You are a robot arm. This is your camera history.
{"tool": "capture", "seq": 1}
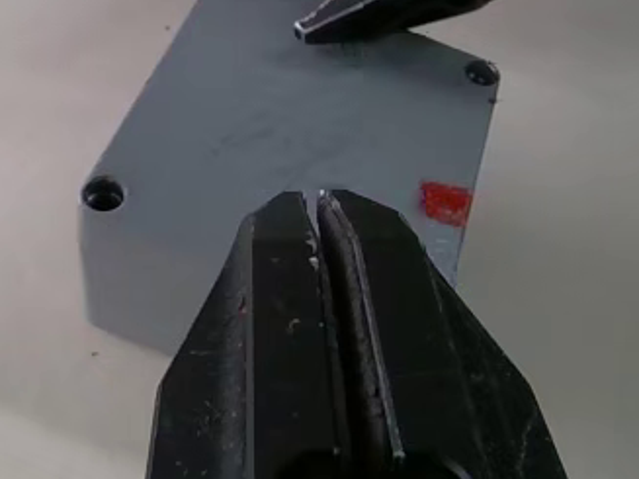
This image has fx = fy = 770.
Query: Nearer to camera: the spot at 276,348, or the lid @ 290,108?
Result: Between the lid @ 290,108 and the spot at 276,348, the nearer to the camera turns out to be the spot at 276,348.
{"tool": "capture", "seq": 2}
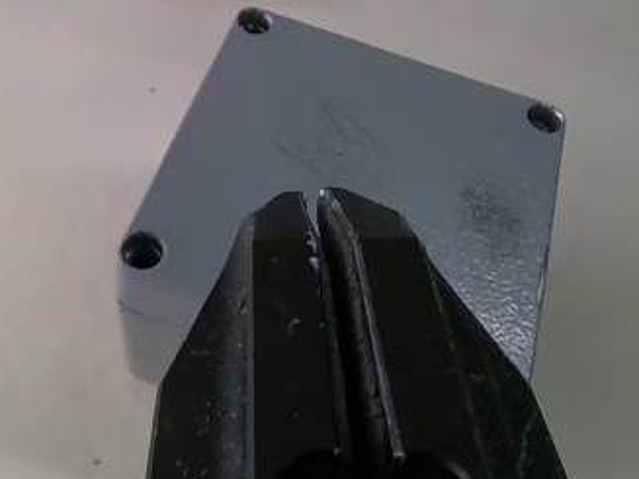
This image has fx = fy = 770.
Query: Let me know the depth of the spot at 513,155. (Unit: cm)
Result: In camera coordinates, the spot at 513,155 has a depth of 16.9 cm.
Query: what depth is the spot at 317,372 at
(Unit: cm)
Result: The spot at 317,372 lies at roughly 6.5 cm from the camera.
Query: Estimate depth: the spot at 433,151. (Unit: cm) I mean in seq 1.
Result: The spot at 433,151 sits 15.9 cm from the camera.
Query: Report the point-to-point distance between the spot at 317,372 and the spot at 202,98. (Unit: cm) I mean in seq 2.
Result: distance from the spot at 317,372 to the spot at 202,98 is roughly 11.0 cm
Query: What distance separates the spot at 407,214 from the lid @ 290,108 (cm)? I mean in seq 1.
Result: A string stretched from the spot at 407,214 to the lid @ 290,108 would measure 3.3 cm.
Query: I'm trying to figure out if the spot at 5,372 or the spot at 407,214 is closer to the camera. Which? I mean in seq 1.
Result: The nearer to the camera, of the spot at 5,372 and the spot at 407,214, is the spot at 407,214.
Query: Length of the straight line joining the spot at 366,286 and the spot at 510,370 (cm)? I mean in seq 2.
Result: The direct distance between the spot at 366,286 and the spot at 510,370 works out to 1.4 cm.
